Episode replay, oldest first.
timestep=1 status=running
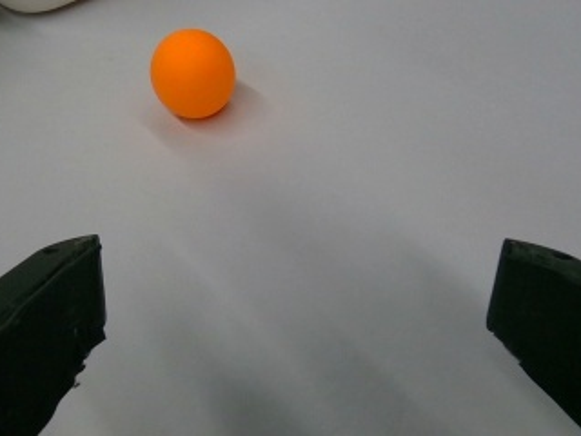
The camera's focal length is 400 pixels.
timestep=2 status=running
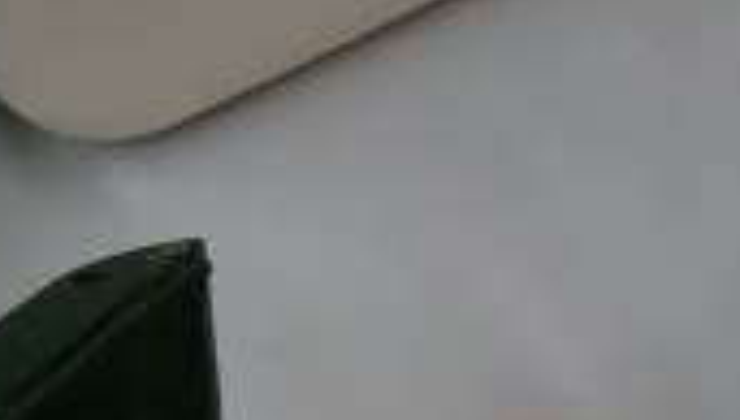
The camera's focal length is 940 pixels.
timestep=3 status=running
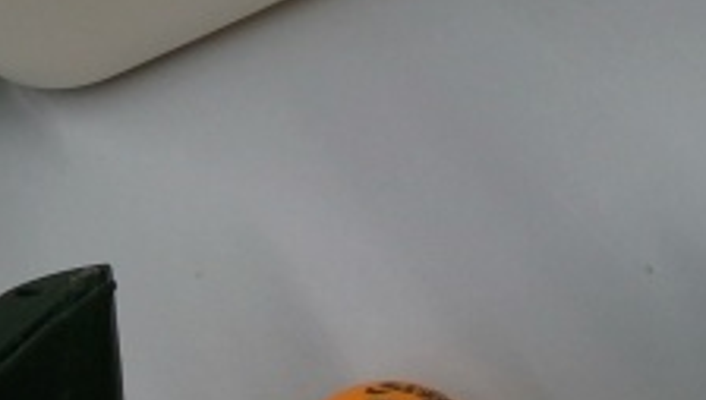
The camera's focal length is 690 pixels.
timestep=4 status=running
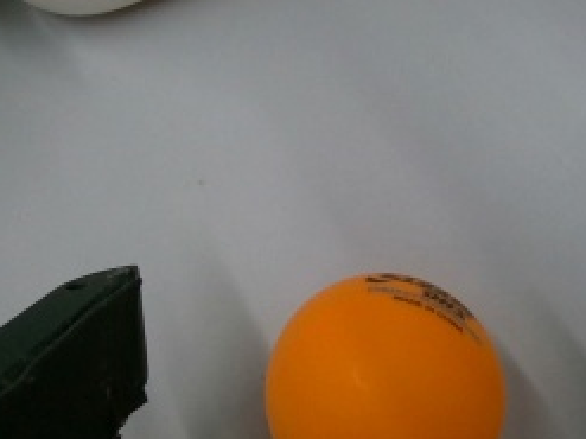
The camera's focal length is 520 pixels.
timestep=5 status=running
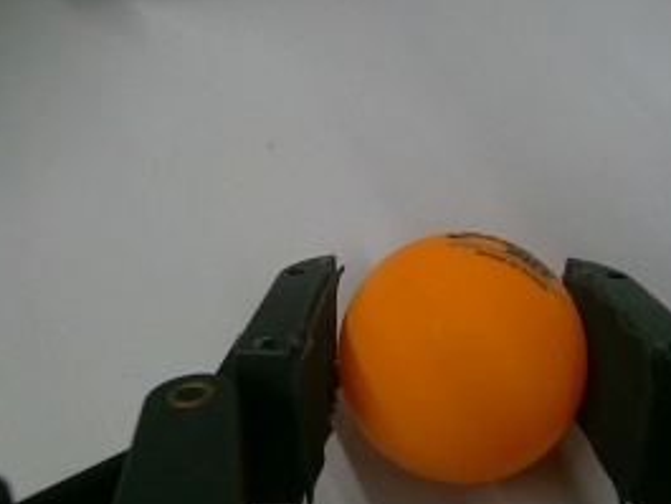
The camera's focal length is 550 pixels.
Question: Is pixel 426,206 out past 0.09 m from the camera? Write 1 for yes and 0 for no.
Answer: 1

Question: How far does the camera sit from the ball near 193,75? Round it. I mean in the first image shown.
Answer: Roughly 0.17 m

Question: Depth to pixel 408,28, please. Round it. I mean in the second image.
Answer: Roughly 0.26 m

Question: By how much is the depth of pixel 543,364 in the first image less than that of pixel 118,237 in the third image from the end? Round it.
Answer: 0.09 m

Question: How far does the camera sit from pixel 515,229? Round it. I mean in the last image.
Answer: Roughly 0.12 m

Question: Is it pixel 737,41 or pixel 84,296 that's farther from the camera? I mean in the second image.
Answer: Pixel 737,41

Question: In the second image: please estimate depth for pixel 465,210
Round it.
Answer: Roughly 0.22 m

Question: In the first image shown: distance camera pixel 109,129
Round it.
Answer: Roughly 0.19 m

